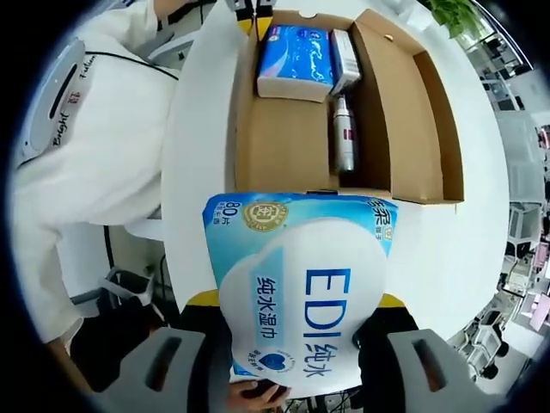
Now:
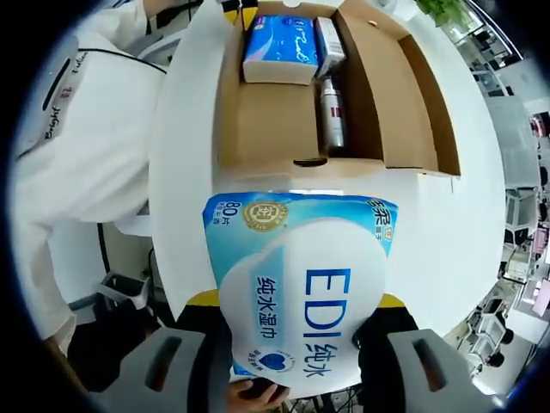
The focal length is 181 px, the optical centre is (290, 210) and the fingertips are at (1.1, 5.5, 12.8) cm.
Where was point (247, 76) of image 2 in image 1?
[260, 91]
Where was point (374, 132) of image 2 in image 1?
[384, 158]
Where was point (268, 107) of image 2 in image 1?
[281, 124]
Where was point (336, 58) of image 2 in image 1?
[351, 78]
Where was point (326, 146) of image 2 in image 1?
[337, 169]
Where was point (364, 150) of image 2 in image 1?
[374, 175]
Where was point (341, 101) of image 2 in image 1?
[354, 122]
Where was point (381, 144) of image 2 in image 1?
[390, 173]
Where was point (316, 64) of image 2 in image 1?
[331, 83]
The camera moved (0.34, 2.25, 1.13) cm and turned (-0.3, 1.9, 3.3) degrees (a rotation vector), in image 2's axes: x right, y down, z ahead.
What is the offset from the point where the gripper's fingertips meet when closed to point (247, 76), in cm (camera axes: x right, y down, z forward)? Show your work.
In image 1: (260, 91)
Lens distortion: too large to triangulate
Depth ≈ 19.8 cm
Right of the camera ≈ -6.1 cm
Down from the camera ≈ -18.8 cm
From the fingertips = (right, down, depth) − fingertips = (-6.1, -18.8, 19.8) − (1.1, 5.5, 12.8) = (-7.2, -24.3, 7.0) cm
Would the fingertips close on that exact spot? no
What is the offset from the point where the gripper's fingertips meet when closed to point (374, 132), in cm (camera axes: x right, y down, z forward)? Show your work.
In image 1: (384, 158)
Lens distortion: too large to triangulate
Depth ≈ 16.0 cm
Right of the camera ≈ 8.6 cm
Down from the camera ≈ -8.0 cm
From the fingertips = (right, down, depth) − fingertips = (8.6, -8.0, 16.0) − (1.1, 5.5, 12.8) = (7.5, -13.5, 3.2) cm
Would the fingertips close on that exact spot? no
